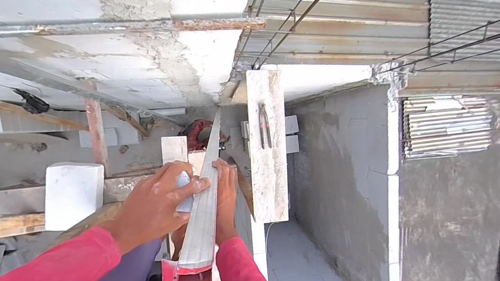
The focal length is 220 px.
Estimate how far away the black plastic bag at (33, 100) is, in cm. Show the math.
Edge pixels: (12, 89), (49, 109)
Actual span ≈ 24.2 cm
Span in pixels = √((49 − 12)² + (109 − 89)²) = 42 px
Distance = focal length × actual span / span in pixels = 220 × 24.2 / 42 = 126.8 cm
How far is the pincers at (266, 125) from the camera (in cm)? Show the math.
Edge pixels: (262, 102), (268, 147)
Actual span ≈ 22.3 cm
Span in pixels = √((268 − 262)² + (147 − 102)²) = 45 px
Distance = focal length × actual span / span in pixels = 220 × 22.3 / 45 = 109.0 cm
